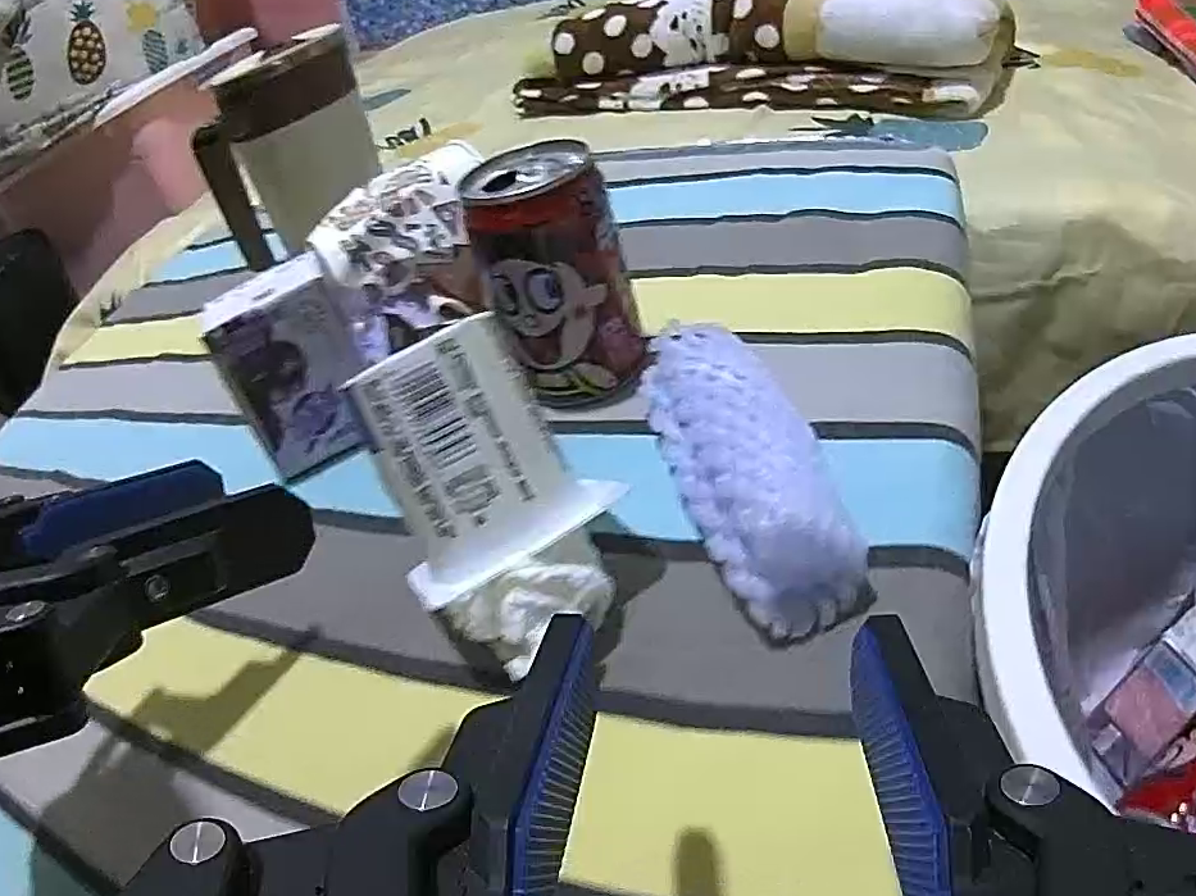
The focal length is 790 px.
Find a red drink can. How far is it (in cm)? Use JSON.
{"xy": [558, 274], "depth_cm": 25.0}
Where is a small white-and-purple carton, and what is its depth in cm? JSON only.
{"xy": [282, 371], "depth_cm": 25.8}
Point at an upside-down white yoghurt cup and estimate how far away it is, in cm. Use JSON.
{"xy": [468, 441], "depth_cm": 18.8}
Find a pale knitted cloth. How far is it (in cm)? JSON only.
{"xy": [756, 480], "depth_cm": 19.6}
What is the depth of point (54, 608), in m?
0.084
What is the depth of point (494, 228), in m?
0.241
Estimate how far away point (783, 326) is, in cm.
30.1
